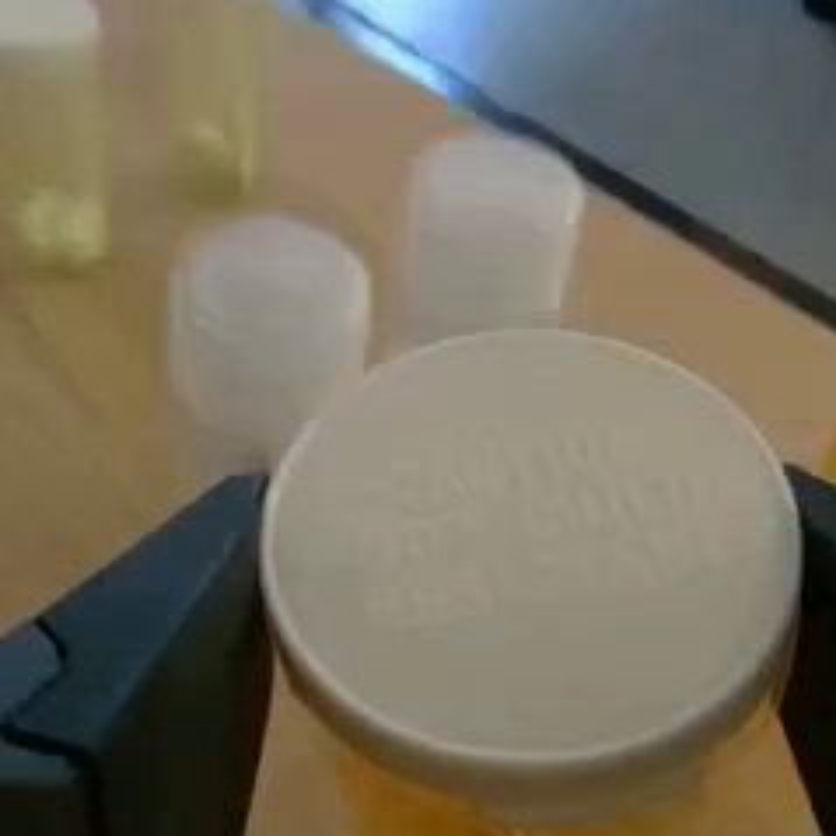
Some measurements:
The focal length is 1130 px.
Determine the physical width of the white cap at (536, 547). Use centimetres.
4.3 cm

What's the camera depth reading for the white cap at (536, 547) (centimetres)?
9.1 cm

